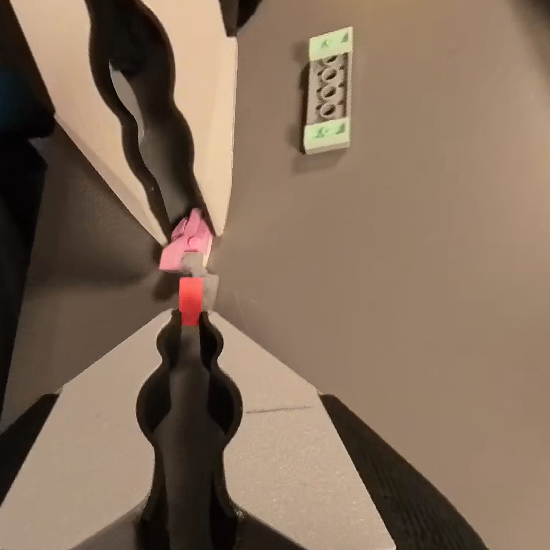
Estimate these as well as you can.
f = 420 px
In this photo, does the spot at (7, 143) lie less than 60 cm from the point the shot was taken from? yes
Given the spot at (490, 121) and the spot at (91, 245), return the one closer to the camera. the spot at (490, 121)
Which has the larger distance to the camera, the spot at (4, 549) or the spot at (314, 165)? the spot at (314, 165)
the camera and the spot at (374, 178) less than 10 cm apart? no
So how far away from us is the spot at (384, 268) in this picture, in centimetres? 15.8 cm
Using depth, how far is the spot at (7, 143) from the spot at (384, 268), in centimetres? 40.5 cm
